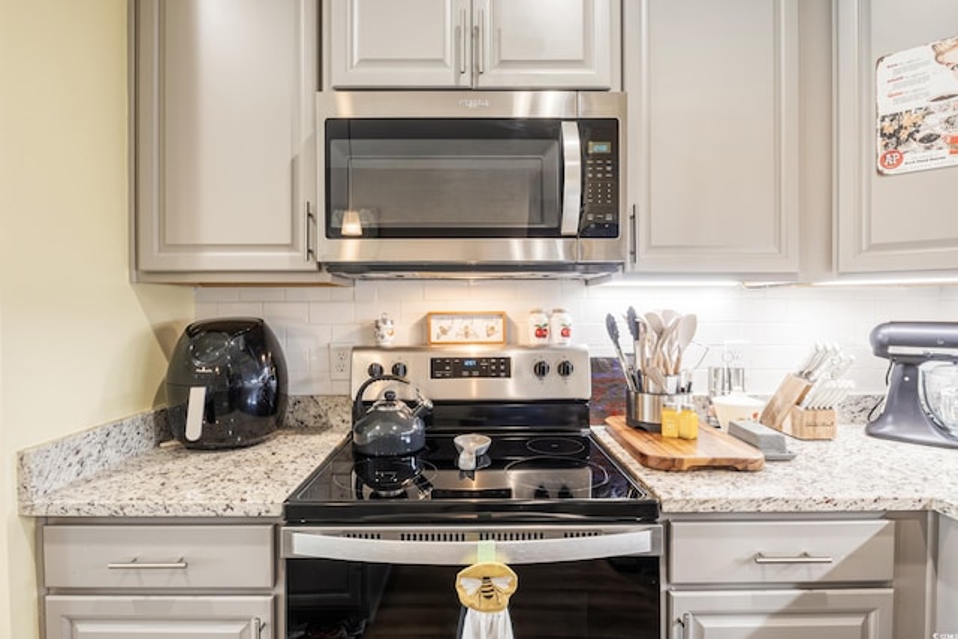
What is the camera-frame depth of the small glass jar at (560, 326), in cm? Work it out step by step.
Edges: (561, 308), (561, 344)
True span across the line of sight ≈ 11.7 cm
Span in pixels = 344 - 308 = 36 px
Focal length ≈ 520 px
Depth = focal length * true span / span in pixels = 520 * 11.7 / 36 = 169.0 cm
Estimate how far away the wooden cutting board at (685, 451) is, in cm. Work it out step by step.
Edges: (615, 440), (763, 454)
True span across the line of sight ≈ 35.9 cm
Span in pixels = sqrt((763 - 615)^2 + (454 - 440)^2) = 149 px
Depth = focal length * true span / span in pixels = 520 * 35.9 / 149 = 125.3 cm
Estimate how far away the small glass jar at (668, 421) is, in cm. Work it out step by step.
Edges: (669, 405), (669, 438)
True span across the line of sight ≈ 8.7 cm
Span in pixels = 438 - 405 = 33 px
Depth = focal length * true span / span in pixels = 520 * 8.7 / 33 = 137.1 cm
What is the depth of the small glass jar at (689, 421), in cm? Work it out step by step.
Edges: (688, 407), (688, 440)
True span across the line of sight ≈ 8.7 cm
Span in pixels = 440 - 407 = 33 px
Depth = focal length * true span / span in pixels = 520 * 8.7 / 33 = 137.1 cm
